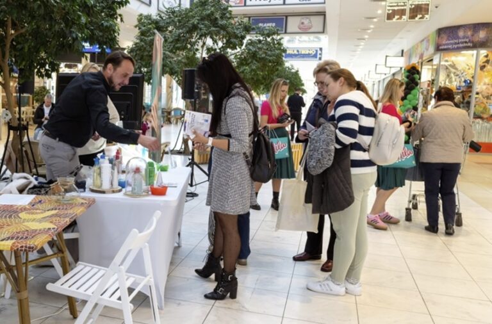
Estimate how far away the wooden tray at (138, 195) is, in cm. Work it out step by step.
Endpoints: (123, 194), (149, 195)
Real size: about 15.0 cm
Size in pixels = sqrt((149 - 123)^2 + (195 - 194)^2) = 26 px
Focal length: about 420 px
Distance from the camera = focal length * real size / size in pixels = 420 * 15.0 / 26 = 242.3 cm
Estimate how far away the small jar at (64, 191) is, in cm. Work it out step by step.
Endpoints: (65, 176), (65, 202)
Real size: about 14.1 cm
Size in pixels = 202 - 176 = 26 px
Distance from the camera = focal length * real size / size in pixels = 420 * 14.1 / 26 = 227.8 cm
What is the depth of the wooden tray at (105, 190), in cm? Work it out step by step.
Endpoints: (89, 190), (122, 190)
Real size: about 19.3 cm
Size in pixels = 122 - 89 = 33 px
Distance from the camera = focal length * real size / size in pixels = 420 * 19.3 / 33 = 245.6 cm
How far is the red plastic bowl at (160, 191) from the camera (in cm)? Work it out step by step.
Endpoints: (150, 190), (167, 190)
Real size: about 9.8 cm
Size in pixels = 167 - 150 = 17 px
Distance from the camera = focal length * real size / size in pixels = 420 * 9.8 / 17 = 242.1 cm
